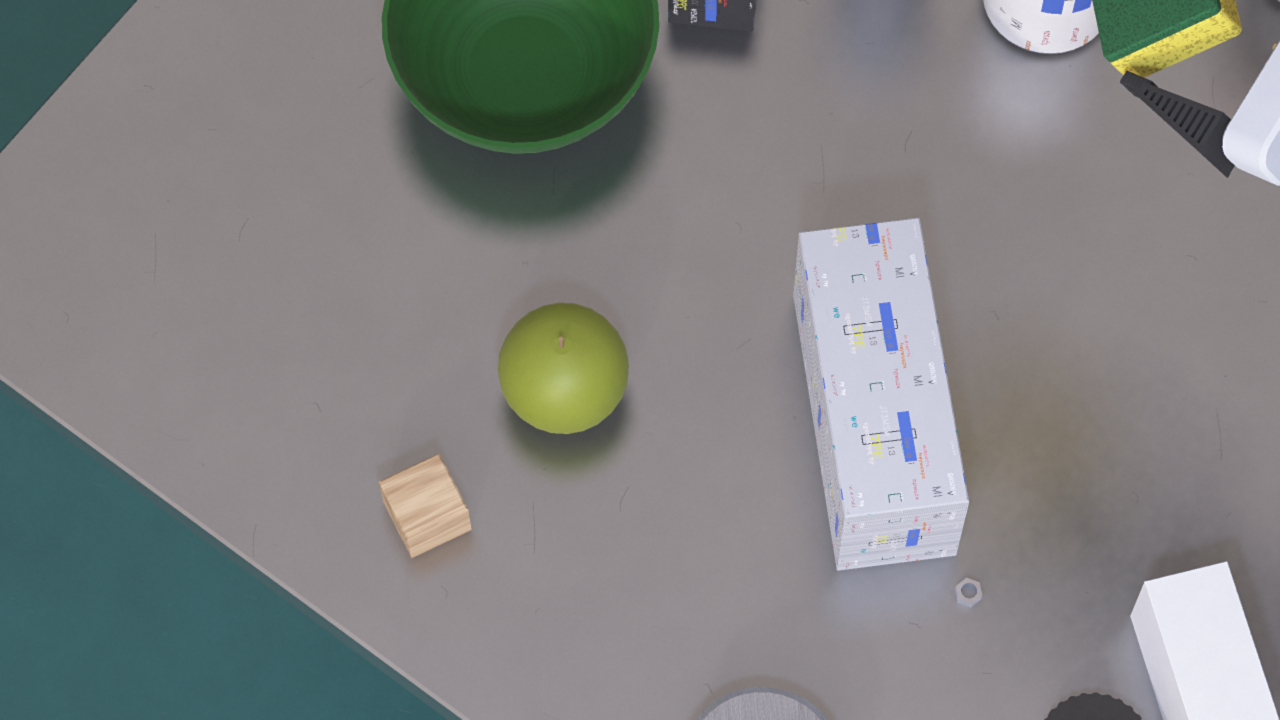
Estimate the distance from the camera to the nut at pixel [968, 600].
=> 1.85 metres
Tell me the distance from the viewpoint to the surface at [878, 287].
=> 1.83 metres
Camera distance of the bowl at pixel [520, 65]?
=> 1.97 metres
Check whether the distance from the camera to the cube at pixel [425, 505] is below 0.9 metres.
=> no
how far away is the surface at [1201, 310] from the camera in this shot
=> 1.92 metres
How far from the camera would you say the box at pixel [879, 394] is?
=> 1.80 metres
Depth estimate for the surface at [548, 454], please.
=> 1.89 metres
